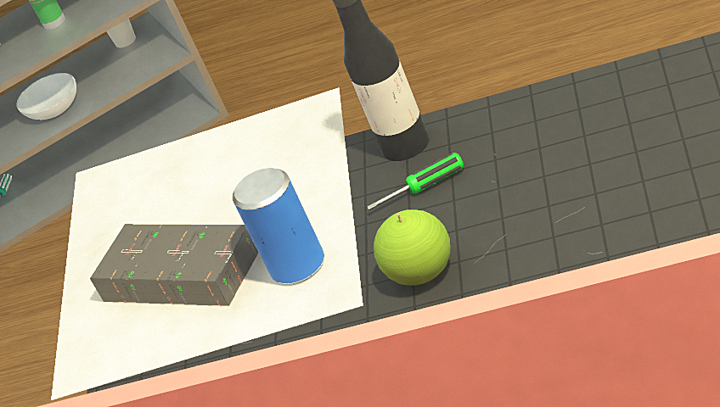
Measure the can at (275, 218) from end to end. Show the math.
Actual size: about 13.4 cm
Endpoints: (252, 172), (306, 279)
Size in pixels = sqrt((306 - 252)^2 + (279 - 172)^2) = 120 px
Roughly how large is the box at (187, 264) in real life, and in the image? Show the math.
Actual size: about 18.2 cm
Endpoints: (99, 264), (251, 265)
Size in pixels = sqrt((251 - 99)^2 + (265 - 264)^2) = 152 px
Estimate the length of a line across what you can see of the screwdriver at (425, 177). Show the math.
Actual size: about 11.9 cm
Endpoints: (368, 208), (460, 159)
Size in pixels = sqrt((460 - 368)^2 + (208 - 159)^2) = 104 px
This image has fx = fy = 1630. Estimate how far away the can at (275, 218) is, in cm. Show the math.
Depth = focal length * actual size / size in pixels = 1630 * 13.4 / 120 = 182.0 cm
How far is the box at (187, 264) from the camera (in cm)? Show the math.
Depth = focal length * actual size / size in pixels = 1630 * 18.2 / 152 = 195.2 cm
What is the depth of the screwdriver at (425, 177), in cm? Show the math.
Depth = focal length * actual size / size in pixels = 1630 * 11.9 / 104 = 186.5 cm
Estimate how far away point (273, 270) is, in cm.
180.7
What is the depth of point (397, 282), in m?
1.730
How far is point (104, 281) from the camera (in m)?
1.876
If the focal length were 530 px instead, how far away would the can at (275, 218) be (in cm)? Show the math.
Depth = focal length * actual size / size in pixels = 530 * 13.4 / 120 = 59.2 cm
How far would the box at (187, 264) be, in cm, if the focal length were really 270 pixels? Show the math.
Depth = focal length * actual size / size in pixels = 270 * 18.2 / 152 = 32.3 cm
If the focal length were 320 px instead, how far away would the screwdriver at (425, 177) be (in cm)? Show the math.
Depth = focal length * actual size / size in pixels = 320 * 11.9 / 104 = 36.6 cm
